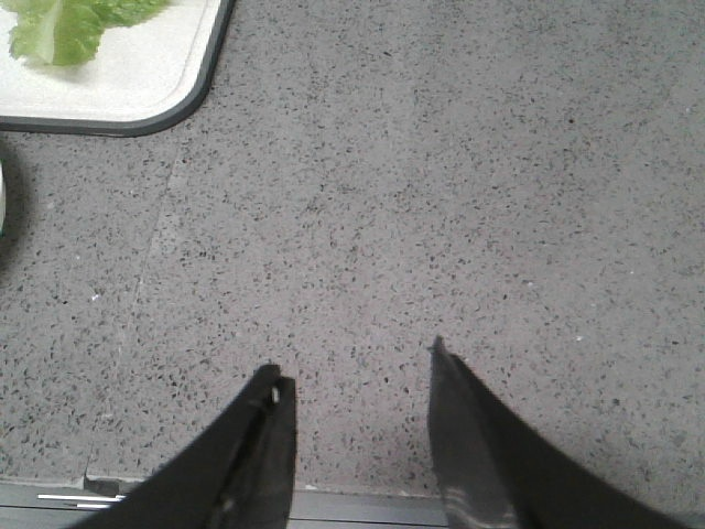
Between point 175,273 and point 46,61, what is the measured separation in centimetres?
15.7

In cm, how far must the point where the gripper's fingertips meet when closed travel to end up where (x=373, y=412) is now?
13.5

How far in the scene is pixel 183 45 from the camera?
362mm

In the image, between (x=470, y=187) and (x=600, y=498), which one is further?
(x=470, y=187)

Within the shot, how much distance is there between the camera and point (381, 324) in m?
0.267

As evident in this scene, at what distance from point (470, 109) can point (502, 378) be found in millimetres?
171

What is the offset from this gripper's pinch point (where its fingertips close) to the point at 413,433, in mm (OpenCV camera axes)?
(26, 48, 124)

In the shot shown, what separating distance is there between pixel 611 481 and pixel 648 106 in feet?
0.750

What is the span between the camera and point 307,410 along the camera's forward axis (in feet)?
0.807

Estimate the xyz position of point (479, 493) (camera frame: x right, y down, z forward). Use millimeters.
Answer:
(17, 32, 73)

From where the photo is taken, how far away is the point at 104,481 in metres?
0.235

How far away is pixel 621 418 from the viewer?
0.798ft

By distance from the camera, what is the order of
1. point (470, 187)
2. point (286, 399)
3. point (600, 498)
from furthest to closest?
point (470, 187) → point (286, 399) → point (600, 498)

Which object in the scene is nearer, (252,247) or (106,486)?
(106,486)

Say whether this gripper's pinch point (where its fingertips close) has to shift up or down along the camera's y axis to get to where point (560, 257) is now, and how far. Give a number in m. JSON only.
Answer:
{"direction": "up", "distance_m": 0.029}

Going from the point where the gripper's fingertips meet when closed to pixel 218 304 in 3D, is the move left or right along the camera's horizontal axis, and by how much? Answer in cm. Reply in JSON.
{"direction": "left", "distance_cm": 6.8}

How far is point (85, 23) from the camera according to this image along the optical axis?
0.361 meters

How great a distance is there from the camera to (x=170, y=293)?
27.6 cm

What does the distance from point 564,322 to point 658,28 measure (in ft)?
0.801

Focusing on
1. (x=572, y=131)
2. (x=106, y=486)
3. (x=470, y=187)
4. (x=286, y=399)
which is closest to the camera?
(x=286, y=399)

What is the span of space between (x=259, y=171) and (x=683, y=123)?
0.257 meters

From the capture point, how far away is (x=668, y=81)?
1.150 ft

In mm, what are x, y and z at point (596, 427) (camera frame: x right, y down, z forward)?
(109, 77, 241)

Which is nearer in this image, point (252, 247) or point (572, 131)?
point (252, 247)

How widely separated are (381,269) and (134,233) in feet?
0.443

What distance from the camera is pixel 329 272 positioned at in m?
0.282

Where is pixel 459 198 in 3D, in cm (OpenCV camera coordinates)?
(6.2, -3.0, 30.4)
